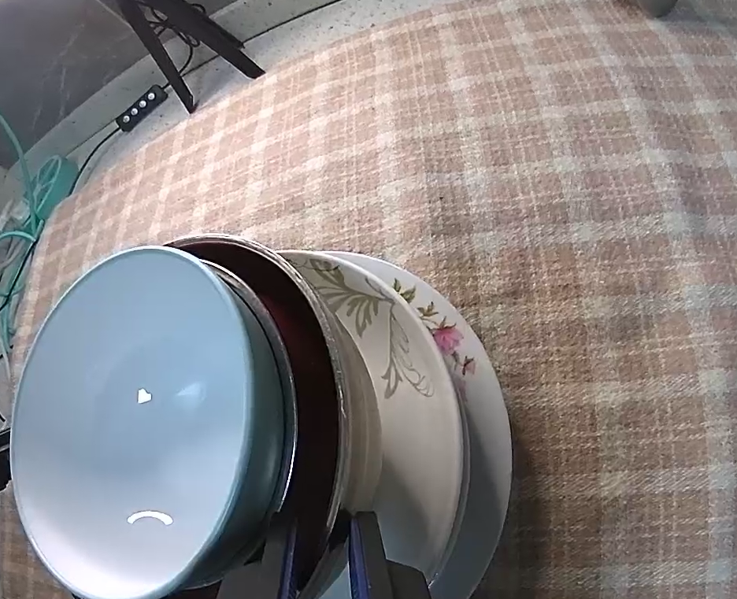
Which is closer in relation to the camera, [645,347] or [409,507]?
[409,507]

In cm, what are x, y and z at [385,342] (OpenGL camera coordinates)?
(0.7, -1.7, -19.6)

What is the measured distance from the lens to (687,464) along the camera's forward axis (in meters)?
0.159

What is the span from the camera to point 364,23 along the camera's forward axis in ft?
1.340

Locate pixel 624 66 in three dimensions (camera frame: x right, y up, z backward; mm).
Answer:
(154, 148, -241)

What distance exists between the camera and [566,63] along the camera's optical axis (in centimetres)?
25.8

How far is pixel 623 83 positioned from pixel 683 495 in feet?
0.721

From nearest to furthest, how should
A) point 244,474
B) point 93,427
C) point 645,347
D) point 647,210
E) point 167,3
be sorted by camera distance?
point 244,474 < point 93,427 < point 645,347 < point 647,210 < point 167,3

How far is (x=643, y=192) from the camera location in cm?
21.0

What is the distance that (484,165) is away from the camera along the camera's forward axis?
0.821ft

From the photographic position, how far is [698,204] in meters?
0.197

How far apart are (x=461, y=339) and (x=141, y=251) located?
12.4 centimetres

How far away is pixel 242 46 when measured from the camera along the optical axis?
0.481m

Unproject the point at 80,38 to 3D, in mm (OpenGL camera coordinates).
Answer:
(-321, 333, -445)

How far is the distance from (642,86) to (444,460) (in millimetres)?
240

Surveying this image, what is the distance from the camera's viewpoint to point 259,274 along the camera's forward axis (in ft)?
0.470

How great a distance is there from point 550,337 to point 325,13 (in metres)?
0.412

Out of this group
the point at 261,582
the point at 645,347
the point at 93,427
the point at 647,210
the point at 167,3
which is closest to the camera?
the point at 261,582

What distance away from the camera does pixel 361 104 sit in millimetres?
307

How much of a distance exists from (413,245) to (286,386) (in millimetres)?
139

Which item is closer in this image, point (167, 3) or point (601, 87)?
point (601, 87)

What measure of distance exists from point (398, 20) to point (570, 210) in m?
0.214

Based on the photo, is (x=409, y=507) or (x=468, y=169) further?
(x=468, y=169)
